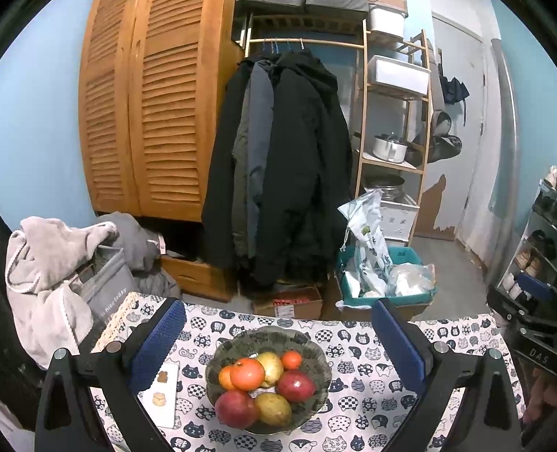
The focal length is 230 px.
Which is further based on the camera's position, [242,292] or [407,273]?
[242,292]

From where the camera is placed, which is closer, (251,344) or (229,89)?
(251,344)

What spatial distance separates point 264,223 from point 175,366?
1.503ft

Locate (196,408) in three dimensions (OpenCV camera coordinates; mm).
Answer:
(-163, 362, 317)

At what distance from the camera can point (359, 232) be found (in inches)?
25.44

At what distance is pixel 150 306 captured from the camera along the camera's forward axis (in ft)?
1.689

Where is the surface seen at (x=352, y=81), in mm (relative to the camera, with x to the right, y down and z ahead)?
(366, -721, 905)

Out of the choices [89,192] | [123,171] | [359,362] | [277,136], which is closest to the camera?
[359,362]

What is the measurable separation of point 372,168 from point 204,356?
107.7cm

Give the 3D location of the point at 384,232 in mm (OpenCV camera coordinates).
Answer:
(448, 23, 879)

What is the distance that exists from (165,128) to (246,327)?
70.2cm

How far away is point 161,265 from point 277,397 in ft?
2.859

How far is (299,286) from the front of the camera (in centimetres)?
98.2

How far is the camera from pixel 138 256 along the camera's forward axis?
2.438 ft

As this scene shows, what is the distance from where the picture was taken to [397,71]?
1.932 ft

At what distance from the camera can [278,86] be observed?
579 mm

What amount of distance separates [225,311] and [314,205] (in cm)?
42.8

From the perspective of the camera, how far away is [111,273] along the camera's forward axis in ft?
1.592

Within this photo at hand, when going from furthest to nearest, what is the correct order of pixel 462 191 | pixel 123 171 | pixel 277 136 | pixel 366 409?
pixel 462 191, pixel 123 171, pixel 277 136, pixel 366 409

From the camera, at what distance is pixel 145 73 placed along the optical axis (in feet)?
1.896

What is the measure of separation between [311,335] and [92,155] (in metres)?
1.169

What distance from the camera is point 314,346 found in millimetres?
448

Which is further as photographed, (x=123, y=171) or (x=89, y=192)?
(x=89, y=192)
